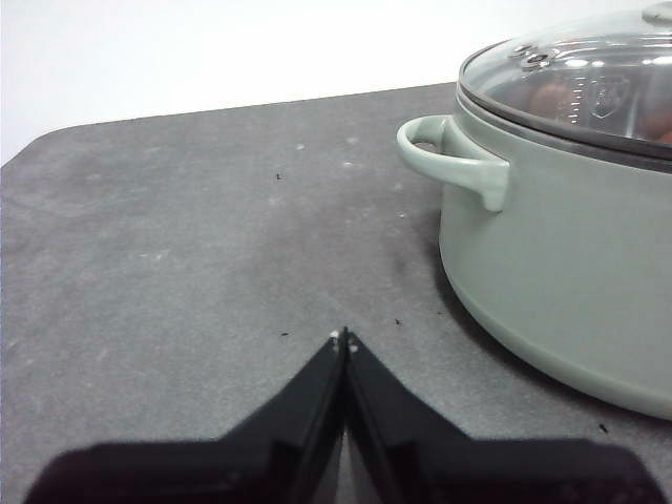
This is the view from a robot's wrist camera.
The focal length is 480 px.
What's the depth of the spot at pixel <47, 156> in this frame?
622 mm
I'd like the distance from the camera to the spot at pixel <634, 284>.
186 mm
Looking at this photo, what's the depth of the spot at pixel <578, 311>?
209 mm
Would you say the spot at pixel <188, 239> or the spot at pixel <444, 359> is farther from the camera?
the spot at pixel <188, 239>
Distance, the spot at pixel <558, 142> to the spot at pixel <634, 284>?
63 mm
